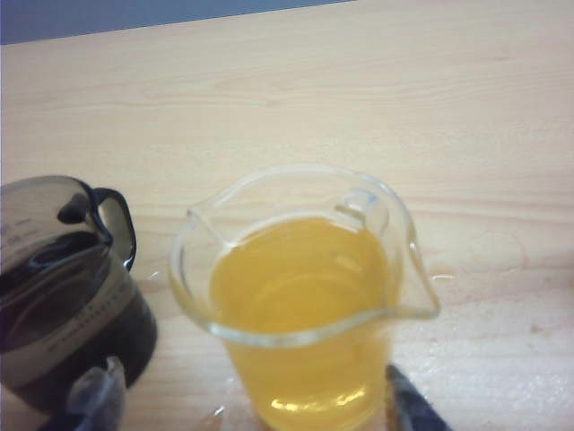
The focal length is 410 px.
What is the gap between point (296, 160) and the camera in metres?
0.236

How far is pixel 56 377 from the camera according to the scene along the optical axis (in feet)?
0.405

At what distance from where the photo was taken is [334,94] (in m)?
0.292

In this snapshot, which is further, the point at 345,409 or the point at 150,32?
the point at 150,32

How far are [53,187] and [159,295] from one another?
2.34 inches

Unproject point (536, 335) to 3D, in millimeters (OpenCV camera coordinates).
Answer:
(82, 41, 137)

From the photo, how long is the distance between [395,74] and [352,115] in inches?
2.60

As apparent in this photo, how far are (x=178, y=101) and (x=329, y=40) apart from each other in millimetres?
153

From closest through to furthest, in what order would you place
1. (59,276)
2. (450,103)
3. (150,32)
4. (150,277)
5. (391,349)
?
1. (59,276)
2. (391,349)
3. (150,277)
4. (450,103)
5. (150,32)

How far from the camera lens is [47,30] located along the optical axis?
0.522 meters

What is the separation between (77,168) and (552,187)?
0.888 ft

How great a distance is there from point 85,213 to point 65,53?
41.2 cm

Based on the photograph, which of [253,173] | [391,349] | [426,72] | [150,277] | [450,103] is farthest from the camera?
[426,72]

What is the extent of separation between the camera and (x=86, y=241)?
135mm

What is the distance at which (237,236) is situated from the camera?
19.4 centimetres

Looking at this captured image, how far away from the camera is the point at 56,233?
0.466 feet

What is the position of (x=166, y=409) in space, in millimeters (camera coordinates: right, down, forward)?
(-42, 65, 136)

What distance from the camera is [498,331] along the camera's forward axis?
0.140 meters

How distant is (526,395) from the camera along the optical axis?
123 mm

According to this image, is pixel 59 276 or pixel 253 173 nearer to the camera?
pixel 59 276

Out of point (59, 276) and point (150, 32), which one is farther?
point (150, 32)

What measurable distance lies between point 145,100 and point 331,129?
168 millimetres

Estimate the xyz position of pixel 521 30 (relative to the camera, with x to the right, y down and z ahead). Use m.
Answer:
(0.186, -0.149, 0.331)
